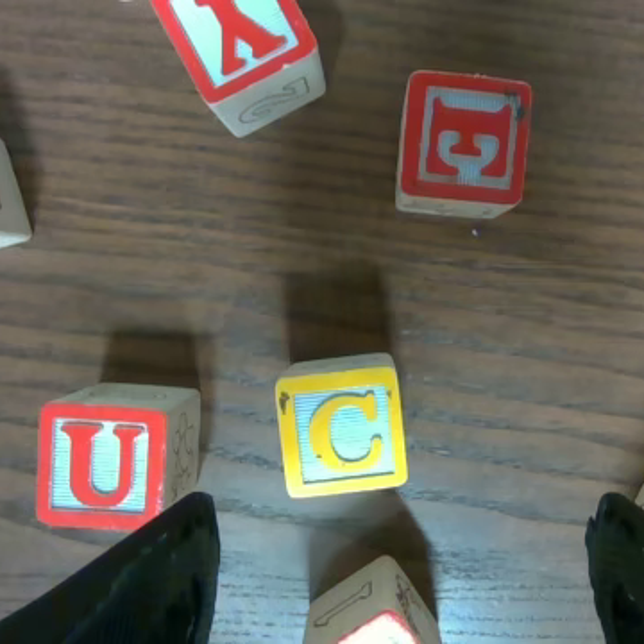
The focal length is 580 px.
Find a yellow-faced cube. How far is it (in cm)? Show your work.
Pixel: (337, 394)
Opposite edges: (281, 432), (402, 418)
Apparent size = √((402 - 281)² + (432 - 418)²) = 122 px
Real size ≈ 2.9 cm
Depth = focal length × real size / apparent size = 580 × 2.9 / 122 = 13.8 cm
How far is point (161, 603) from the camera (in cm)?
7.9
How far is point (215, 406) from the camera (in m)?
0.169
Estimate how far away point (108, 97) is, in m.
0.163
